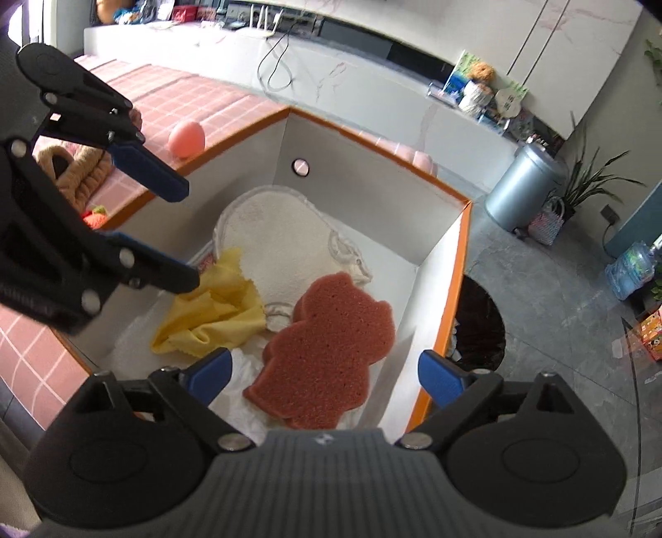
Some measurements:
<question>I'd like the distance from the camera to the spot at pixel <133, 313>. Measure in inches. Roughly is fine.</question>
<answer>The z-distance from the camera to the spot at pixel <133, 313> is 8 inches.</answer>
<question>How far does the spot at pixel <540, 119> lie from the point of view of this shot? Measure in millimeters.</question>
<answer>The depth of the spot at pixel <540, 119> is 1166 millimeters.</answer>
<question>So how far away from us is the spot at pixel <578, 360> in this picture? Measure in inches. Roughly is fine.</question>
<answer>From where the picture was taken, the spot at pixel <578, 360> is about 36 inches away.</answer>
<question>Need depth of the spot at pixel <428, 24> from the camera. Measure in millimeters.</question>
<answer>In camera coordinates, the spot at pixel <428, 24> has a depth of 1071 millimeters.</answer>
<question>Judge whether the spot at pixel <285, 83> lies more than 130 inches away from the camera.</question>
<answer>no</answer>
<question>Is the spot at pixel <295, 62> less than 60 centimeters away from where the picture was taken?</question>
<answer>no</answer>
